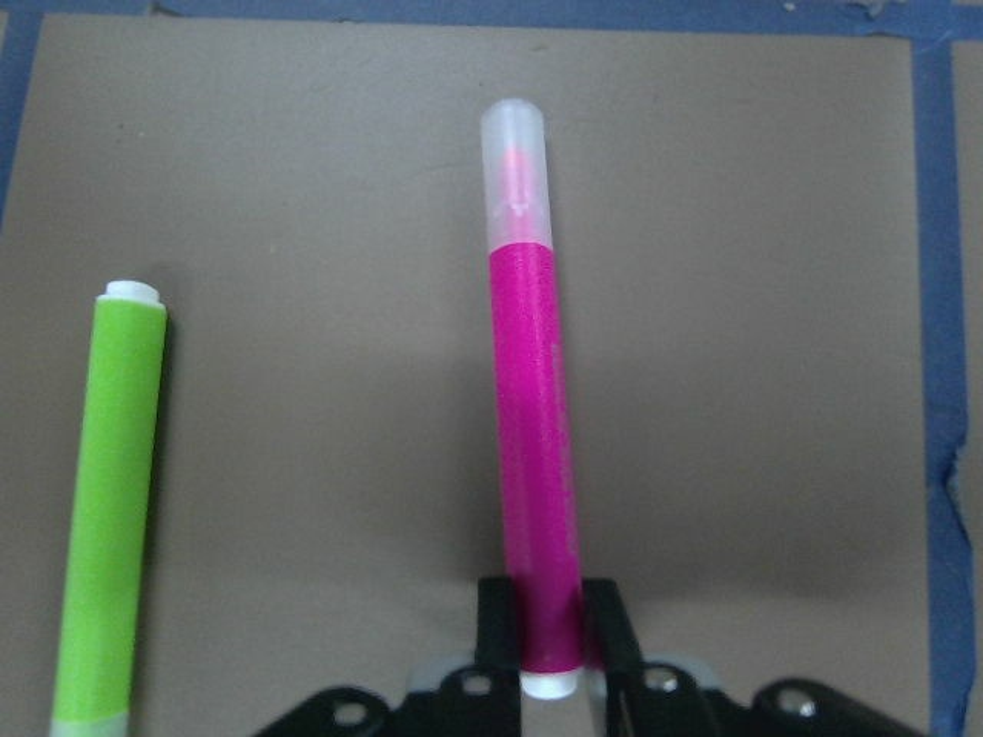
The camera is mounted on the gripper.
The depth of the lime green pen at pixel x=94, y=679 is 155 mm.
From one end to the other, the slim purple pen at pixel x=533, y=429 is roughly 139 mm.
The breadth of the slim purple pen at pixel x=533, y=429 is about 15 mm.
